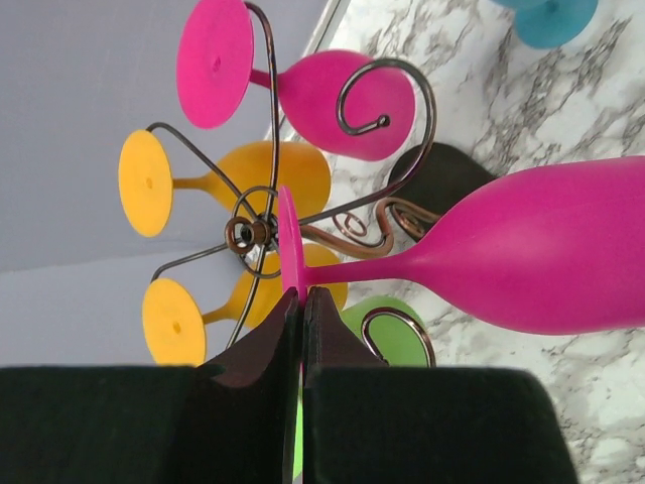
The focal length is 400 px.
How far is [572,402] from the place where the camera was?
42.4cm

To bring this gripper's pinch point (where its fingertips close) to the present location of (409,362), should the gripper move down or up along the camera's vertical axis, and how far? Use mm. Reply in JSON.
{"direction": "down", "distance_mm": 35}

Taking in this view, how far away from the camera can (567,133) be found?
40.6 centimetres

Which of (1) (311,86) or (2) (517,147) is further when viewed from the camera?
(2) (517,147)

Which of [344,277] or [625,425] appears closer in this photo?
[344,277]

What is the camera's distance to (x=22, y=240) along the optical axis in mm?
526

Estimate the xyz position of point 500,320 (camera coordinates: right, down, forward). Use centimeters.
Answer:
(7.4, 3.1, 16.7)

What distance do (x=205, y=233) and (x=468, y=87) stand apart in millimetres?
522

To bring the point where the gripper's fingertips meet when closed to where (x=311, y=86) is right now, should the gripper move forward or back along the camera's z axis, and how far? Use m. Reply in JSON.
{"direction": "forward", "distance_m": 0.120}

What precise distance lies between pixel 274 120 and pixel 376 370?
204 millimetres

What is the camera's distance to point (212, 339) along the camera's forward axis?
60.8 cm

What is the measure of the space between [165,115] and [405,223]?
38.3 cm

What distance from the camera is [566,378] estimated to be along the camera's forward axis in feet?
1.40

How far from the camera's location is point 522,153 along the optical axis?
435 mm

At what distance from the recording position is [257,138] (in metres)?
0.68

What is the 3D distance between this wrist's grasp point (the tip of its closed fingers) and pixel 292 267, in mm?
12

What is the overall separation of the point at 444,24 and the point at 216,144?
37.4cm

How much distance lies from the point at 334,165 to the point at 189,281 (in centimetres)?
32.2

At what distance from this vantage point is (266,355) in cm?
8.4

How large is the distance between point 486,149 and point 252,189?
328 millimetres

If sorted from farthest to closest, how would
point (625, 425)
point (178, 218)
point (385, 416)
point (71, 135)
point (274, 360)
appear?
1. point (178, 218)
2. point (71, 135)
3. point (625, 425)
4. point (274, 360)
5. point (385, 416)

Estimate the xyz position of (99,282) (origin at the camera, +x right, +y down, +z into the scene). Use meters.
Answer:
(-0.345, 0.054, 0.595)

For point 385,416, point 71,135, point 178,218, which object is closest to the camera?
point 385,416

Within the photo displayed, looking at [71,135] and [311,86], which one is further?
[71,135]

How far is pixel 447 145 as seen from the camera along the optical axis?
472 millimetres

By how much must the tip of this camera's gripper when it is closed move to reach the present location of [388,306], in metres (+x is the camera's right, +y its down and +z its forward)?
(0.036, 0.009, 0.036)

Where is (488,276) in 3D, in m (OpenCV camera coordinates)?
(0.064, 0.012, 0.156)
